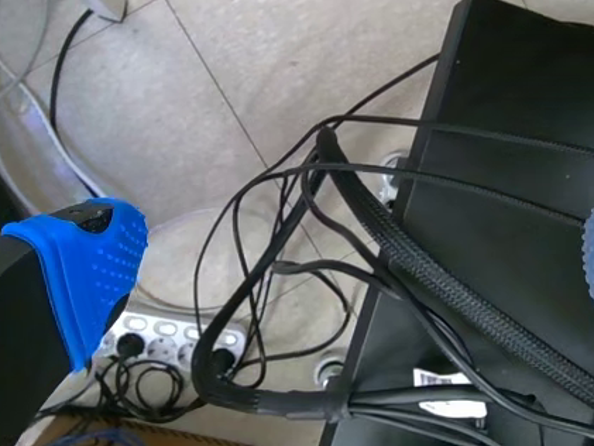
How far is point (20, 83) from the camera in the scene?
76.3 cm

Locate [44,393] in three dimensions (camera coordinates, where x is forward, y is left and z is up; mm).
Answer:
(90, 40, -27)

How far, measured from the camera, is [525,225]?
31.8cm

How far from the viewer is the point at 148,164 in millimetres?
792

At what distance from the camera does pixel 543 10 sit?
784 mm

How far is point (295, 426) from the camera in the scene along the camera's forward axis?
851 millimetres

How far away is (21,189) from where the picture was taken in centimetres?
78.5

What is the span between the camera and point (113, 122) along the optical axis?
0.782 meters

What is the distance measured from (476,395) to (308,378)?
58.1 cm

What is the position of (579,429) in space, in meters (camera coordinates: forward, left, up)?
(0.277, -0.142, -0.104)

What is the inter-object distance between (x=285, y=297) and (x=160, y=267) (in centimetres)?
18.6

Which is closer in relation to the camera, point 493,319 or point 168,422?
point 493,319

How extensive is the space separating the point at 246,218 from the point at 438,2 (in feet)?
1.366

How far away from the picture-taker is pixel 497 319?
0.293m

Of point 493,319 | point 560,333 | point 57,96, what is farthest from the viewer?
point 57,96

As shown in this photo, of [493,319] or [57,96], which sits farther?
[57,96]

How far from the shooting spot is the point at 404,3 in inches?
30.55

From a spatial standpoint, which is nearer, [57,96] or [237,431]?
[57,96]

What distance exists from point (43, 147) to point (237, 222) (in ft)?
0.948

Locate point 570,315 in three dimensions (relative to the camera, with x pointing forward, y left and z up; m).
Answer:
(0.326, -0.164, -0.055)

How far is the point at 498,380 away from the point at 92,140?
0.647 meters

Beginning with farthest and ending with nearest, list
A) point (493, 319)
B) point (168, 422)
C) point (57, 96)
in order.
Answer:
point (168, 422) > point (57, 96) > point (493, 319)
